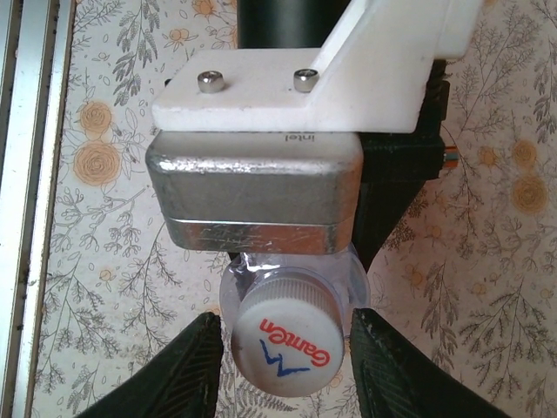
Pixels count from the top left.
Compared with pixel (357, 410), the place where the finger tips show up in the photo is higher.
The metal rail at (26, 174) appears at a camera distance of 28.3 centimeters.
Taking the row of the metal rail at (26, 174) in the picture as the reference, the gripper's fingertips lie below it.
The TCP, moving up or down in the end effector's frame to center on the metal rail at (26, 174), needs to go 2.7 centimeters down.
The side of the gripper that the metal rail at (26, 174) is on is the left.
